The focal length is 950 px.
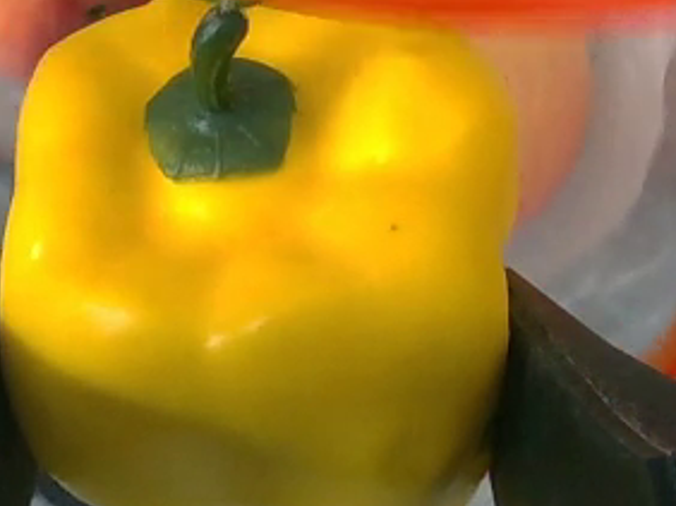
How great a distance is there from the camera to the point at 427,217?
0.358 feet

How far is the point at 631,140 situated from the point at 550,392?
18.1 cm

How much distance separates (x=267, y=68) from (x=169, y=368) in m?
0.039

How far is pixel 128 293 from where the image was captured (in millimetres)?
106

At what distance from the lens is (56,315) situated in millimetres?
107

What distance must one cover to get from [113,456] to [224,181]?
35 millimetres

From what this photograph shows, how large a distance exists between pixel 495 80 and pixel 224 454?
0.057 m

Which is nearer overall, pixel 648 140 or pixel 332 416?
pixel 332 416

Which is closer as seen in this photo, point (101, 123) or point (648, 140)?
point (101, 123)

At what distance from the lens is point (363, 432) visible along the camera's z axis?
0.353 feet

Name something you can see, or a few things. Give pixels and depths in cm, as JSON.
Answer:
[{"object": "yellow pepper", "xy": [257, 293], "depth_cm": 10.4}]

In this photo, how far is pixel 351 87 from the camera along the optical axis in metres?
0.118

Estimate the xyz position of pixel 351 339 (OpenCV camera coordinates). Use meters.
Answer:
(0.001, 0.009, 0.104)

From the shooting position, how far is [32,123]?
12.0 cm

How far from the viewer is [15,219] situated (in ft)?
0.378

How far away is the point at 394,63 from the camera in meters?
0.118

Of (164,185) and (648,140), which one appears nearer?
(164,185)

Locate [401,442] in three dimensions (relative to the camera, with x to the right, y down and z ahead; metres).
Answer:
(0.007, 0.021, 0.110)
